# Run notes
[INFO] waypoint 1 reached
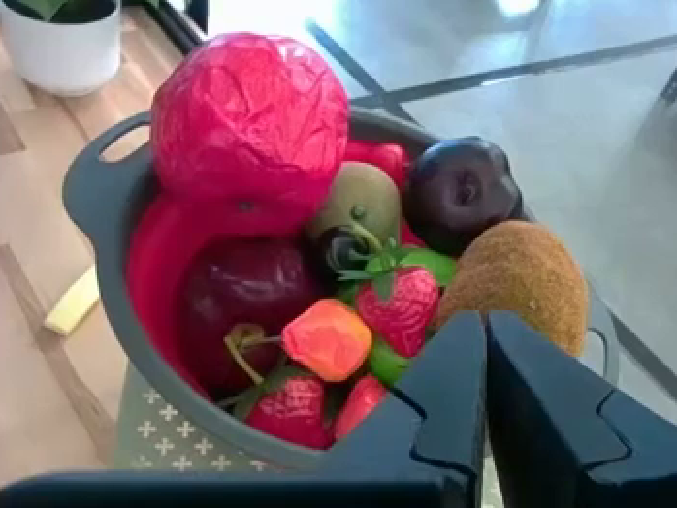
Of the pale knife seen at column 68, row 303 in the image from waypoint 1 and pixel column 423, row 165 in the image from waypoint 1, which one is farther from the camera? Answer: The pale knife seen at column 68, row 303 in the image from waypoint 1
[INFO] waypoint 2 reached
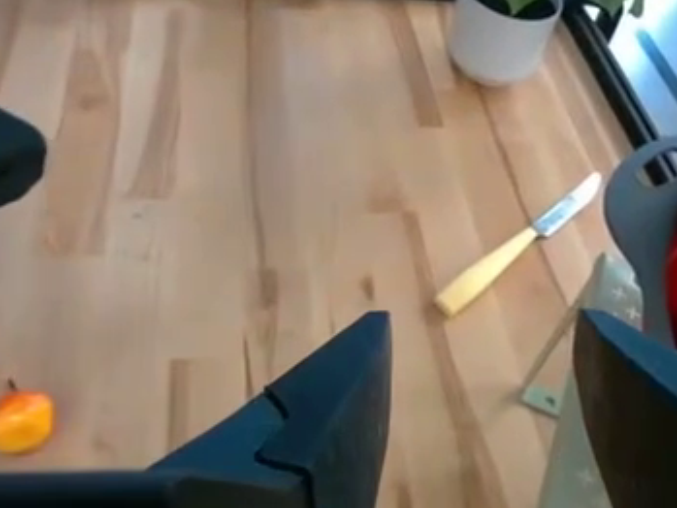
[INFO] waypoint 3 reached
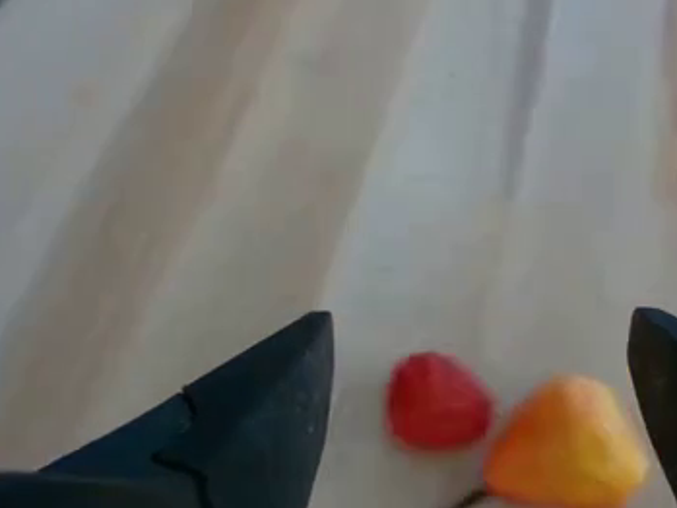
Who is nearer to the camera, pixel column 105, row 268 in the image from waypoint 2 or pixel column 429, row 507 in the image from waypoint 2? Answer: Pixel column 429, row 507 in the image from waypoint 2
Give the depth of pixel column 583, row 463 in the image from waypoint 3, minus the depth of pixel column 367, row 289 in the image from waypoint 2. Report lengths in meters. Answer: -0.311m
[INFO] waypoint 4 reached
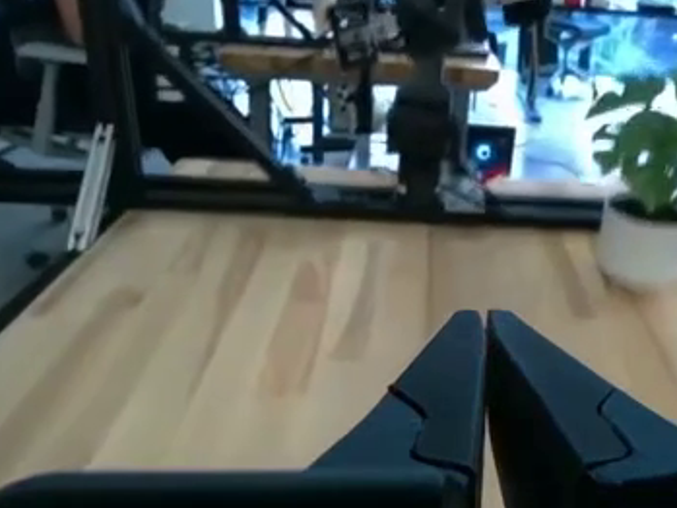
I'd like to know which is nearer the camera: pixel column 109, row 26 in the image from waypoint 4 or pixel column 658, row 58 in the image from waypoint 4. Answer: Pixel column 109, row 26 in the image from waypoint 4
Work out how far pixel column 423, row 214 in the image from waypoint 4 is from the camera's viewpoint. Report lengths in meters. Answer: About 0.788m
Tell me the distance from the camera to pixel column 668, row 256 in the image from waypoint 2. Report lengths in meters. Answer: About 0.200m
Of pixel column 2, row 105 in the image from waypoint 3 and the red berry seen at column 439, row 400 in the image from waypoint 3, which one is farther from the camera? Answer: Pixel column 2, row 105 in the image from waypoint 3
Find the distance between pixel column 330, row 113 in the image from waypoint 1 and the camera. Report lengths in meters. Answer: About 0.257m
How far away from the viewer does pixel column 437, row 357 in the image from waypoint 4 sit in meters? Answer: About 0.086m
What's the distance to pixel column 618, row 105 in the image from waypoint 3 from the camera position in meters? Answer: About 0.207m
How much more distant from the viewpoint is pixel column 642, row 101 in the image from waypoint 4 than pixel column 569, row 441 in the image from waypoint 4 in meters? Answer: About 0.498m
